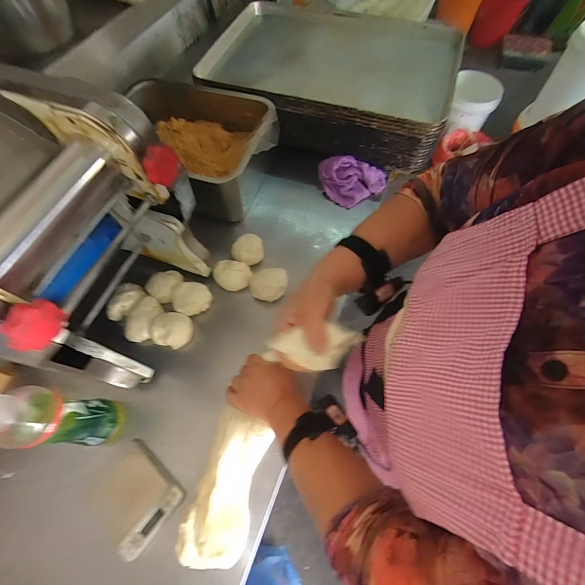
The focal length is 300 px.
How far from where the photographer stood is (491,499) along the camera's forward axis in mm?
182

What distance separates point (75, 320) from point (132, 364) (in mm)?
106

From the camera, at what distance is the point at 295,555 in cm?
104.0

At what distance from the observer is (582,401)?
17.1 cm

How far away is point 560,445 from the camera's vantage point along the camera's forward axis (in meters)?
0.169

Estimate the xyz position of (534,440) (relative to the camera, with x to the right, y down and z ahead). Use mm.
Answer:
(146, 89, 180)

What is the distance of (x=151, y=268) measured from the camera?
0.703m

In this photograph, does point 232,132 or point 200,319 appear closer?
point 200,319

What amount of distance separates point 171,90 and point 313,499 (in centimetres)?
83.1

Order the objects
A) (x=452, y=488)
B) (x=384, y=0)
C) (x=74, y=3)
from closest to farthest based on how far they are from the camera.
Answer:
(x=452, y=488)
(x=74, y=3)
(x=384, y=0)

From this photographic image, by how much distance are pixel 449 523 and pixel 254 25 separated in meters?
1.123

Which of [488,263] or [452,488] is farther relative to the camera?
[488,263]

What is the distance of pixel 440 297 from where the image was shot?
0.278m

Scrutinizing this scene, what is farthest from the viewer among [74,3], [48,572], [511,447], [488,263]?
[74,3]

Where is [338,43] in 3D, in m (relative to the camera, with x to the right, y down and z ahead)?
(0.129, -0.695, 0.828)

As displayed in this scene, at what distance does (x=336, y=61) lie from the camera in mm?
856

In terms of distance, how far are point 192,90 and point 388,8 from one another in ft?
3.123

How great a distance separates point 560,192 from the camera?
208mm

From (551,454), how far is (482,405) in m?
0.040

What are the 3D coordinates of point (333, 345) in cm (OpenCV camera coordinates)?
(4.7, 6.1, 34.1)

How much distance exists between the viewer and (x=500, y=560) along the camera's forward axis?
6.61 inches

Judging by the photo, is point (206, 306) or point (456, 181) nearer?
point (456, 181)

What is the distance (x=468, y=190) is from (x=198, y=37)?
4.069ft
